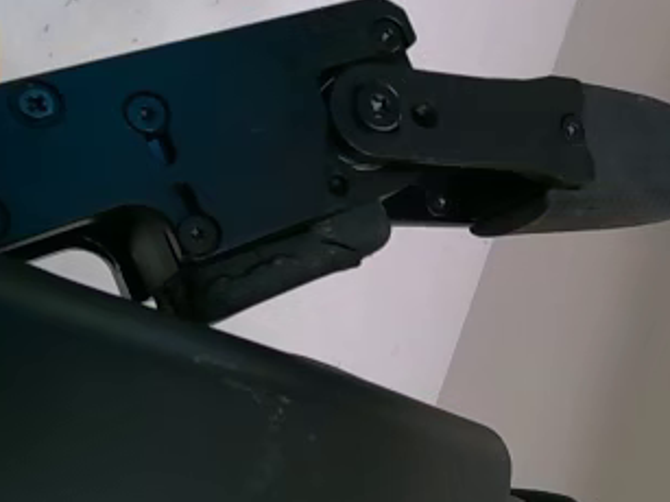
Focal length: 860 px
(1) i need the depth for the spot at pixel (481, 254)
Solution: 76.9 cm
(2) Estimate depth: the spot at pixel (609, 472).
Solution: 93.6 cm
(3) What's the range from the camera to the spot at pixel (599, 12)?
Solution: 117.3 cm
